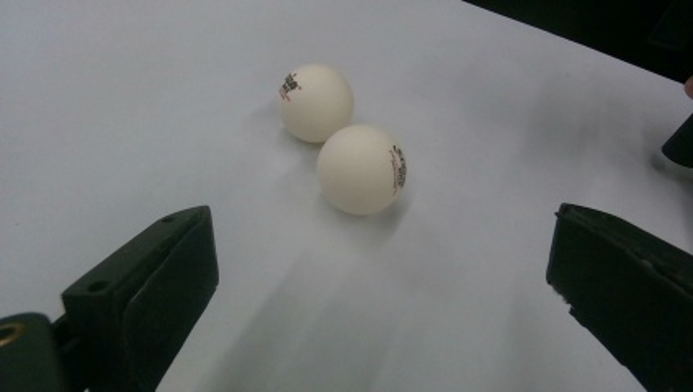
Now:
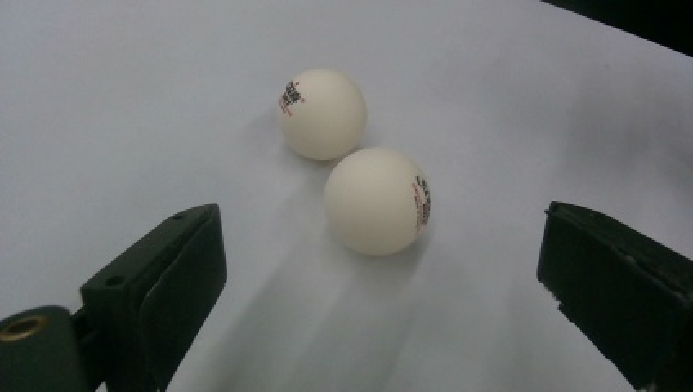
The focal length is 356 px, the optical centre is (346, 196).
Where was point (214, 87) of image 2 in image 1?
[220, 82]
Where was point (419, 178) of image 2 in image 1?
[395, 147]
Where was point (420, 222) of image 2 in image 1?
[397, 184]
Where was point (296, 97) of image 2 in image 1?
[294, 85]
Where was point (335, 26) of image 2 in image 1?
[327, 35]
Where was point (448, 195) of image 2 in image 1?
[424, 173]
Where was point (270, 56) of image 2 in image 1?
[269, 58]
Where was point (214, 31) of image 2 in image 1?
[219, 37]
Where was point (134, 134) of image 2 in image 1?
[152, 119]
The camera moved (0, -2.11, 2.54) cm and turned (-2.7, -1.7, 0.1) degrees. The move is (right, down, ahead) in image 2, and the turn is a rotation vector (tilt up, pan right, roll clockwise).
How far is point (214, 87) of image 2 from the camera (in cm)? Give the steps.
Match in image 1: (220, 82)
Lens distortion: small
Without the rotation = (220, 82) rotated by (2.7, 1.7, -0.1) degrees = (230, 65)
Disparity in y = 65 - 87 = -22 px
Pixels from centre = 65 - 196 = -131 px
Depth = (focal length * move down - pixels from centre * move ahead) / disparity = (356 * (-2.11) - (-131) * 2.54) / (-22) = (-751.16 - (-332.74)) / (-22) = -418.42 / (-22) = 19.0 cm
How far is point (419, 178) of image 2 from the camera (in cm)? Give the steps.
Match in image 1: (395, 147)
Lens distortion: small
Without the rotation = (395, 147) rotated by (2.7, 1.7, -0.1) degrees = (406, 129)
Disparity in y = 129 - 178 = -49 px
Pixels from centre = 129 - 196 = -67 px
Depth = (focal length * move down - pixels from centre * move ahead) / disparity = (356 * (-2.11) - (-67) * 2.54) / (-49) = (-751.16 - (-170.18)) / (-49) = -580.98 / (-49) = 11.9 cm
